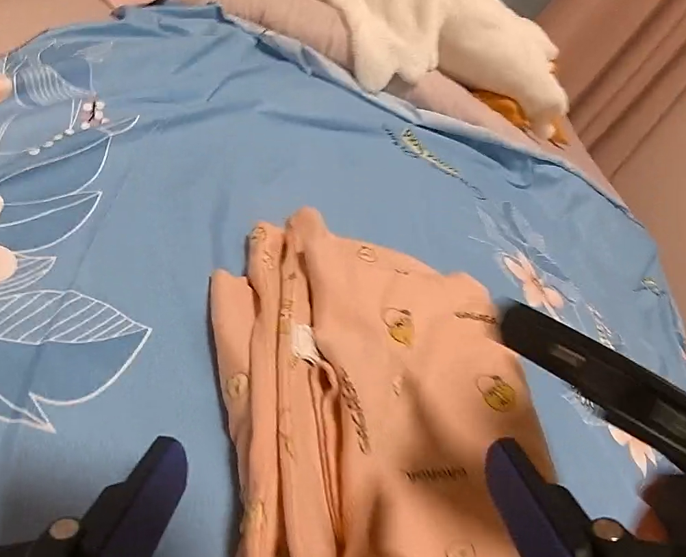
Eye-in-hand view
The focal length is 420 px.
**What is the distance between the point at (537, 17) and the blue floral sheet at pixel (66, 292), measured point to point?**
Around 154cm.

**distance from the point at (8, 295) to the peach garment at pixel (374, 430)?**
I'd say 18cm.

**The point at (37, 133) to the point at (281, 148), how far?**
approx 20cm

